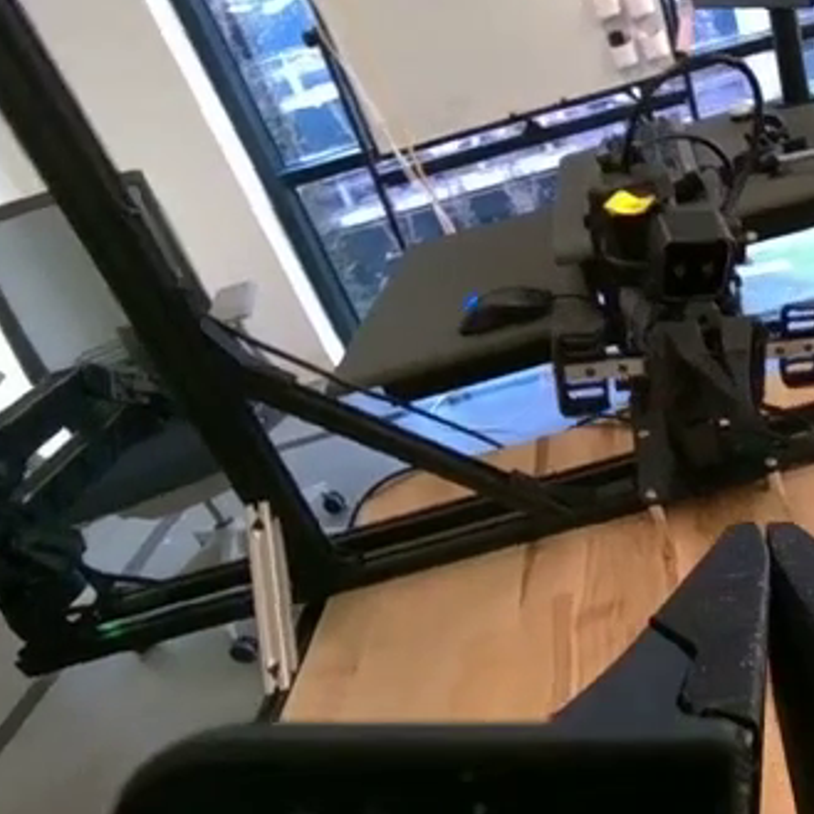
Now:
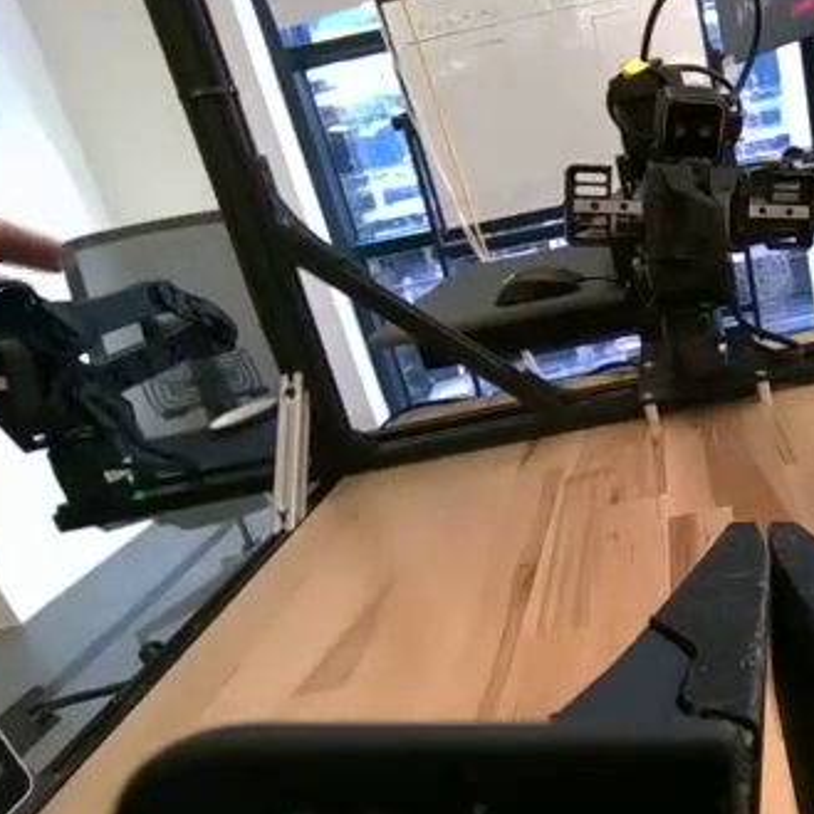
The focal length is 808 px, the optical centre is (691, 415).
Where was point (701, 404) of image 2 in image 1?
[708, 494]
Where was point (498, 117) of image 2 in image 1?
[421, 25]
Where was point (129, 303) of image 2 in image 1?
[54, 404]
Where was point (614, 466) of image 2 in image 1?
[626, 597]
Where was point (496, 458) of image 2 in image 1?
[493, 573]
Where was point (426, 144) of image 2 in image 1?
[345, 61]
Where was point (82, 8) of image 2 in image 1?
out of view
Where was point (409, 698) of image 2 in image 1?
out of view
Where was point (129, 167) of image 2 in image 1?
hidden
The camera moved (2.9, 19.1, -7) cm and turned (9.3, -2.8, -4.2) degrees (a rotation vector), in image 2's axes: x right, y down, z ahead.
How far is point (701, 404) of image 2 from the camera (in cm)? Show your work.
In image 1: (708, 494)
Lens distortion: small
With the camera's turn undone = (708, 494) rotated by (-9.3, 2.8, 4.2) degrees = (738, 633)
Parallax in y = 633 - 404 = 229 px
Pixels from centre = 633 - 415 = 218 px
Depth = (focal length * move down - pixels from centre * move ahead) / parallax = (808 * 19.1 - 218 * (-7)) / 229 = (15432.8 - (-1526)) / 229 = 16958.8 / 229 = 74.1 cm
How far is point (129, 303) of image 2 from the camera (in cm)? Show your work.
In image 1: (54, 404)
Lens distortion: too large to triangulate
Depth by eye: about 84.0 cm
